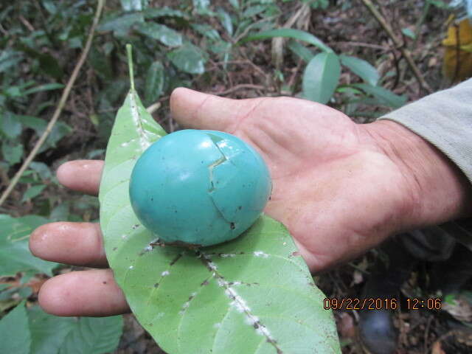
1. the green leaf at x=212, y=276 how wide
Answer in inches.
2.9
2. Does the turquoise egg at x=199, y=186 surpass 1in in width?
Yes.
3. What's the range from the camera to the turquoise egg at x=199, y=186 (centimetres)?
21.1
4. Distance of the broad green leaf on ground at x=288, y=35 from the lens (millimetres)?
362
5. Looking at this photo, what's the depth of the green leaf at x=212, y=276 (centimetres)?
22.0
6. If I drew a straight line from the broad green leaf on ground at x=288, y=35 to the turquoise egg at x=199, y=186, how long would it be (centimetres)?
19.6
